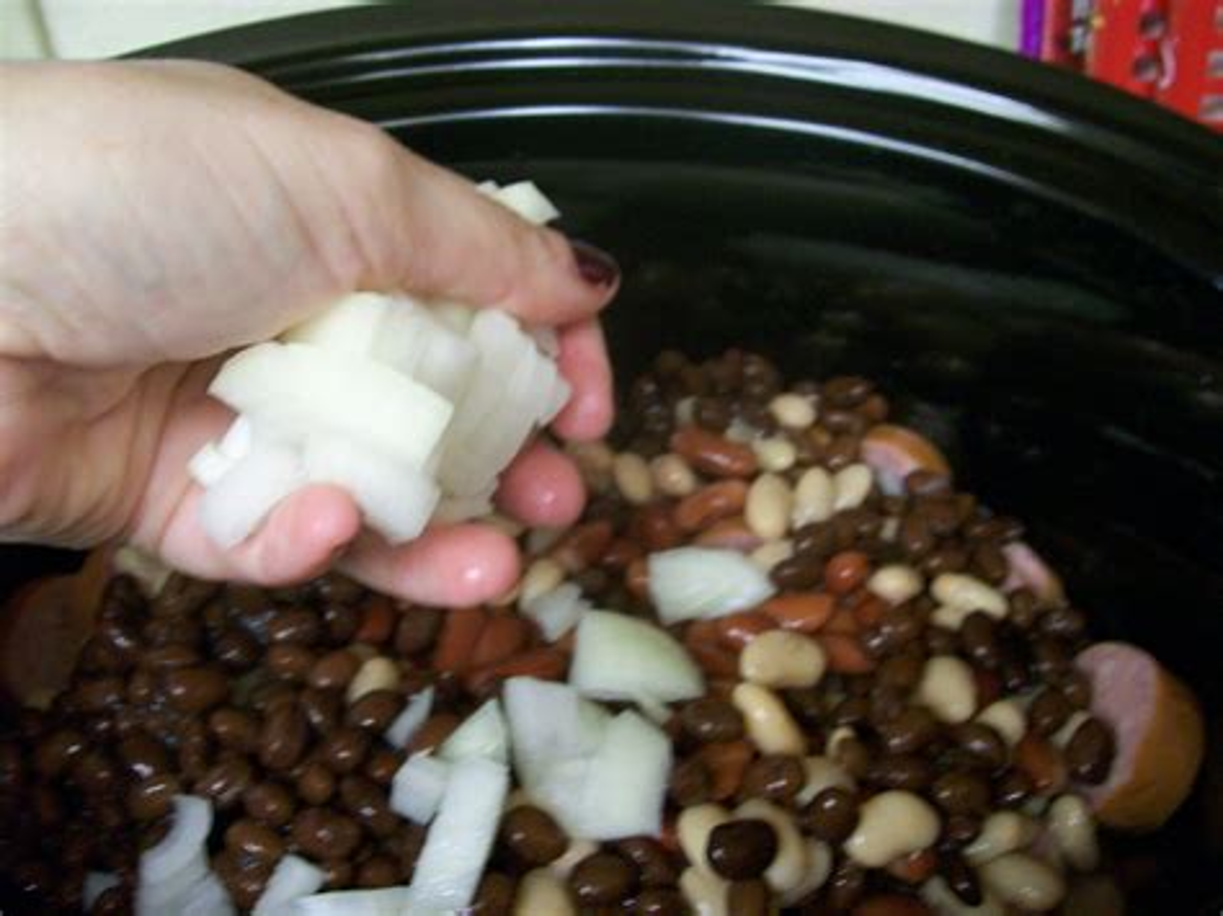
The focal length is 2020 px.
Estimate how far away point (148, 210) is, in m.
0.39
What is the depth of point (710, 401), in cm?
54.0
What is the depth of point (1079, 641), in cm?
50.0
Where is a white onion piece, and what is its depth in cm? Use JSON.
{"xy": [334, 398], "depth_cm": 40.5}
